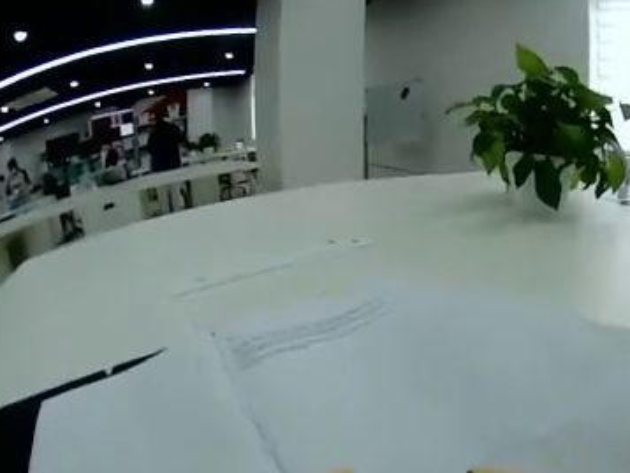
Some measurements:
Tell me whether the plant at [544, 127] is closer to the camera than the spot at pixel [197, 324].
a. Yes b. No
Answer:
b.
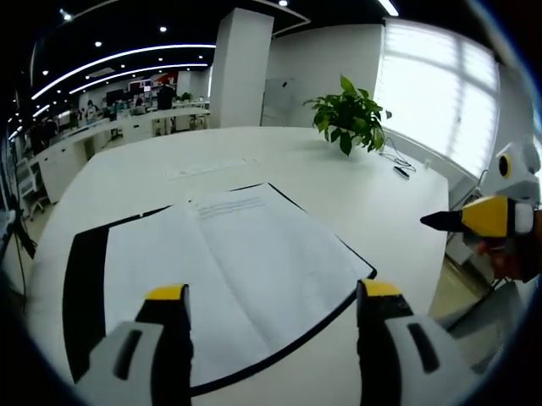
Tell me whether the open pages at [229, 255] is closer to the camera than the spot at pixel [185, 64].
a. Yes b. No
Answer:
a.
